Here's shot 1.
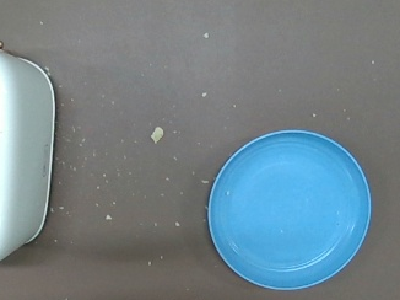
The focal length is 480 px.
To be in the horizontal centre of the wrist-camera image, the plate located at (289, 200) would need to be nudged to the left.
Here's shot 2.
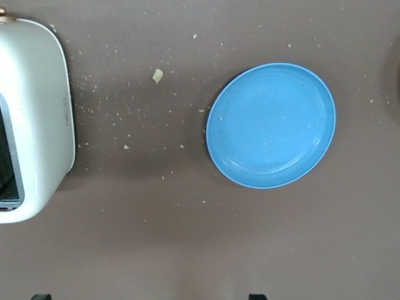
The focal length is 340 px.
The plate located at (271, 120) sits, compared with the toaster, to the right in the photo.
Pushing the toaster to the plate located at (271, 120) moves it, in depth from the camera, farther
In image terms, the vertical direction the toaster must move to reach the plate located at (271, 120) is down.
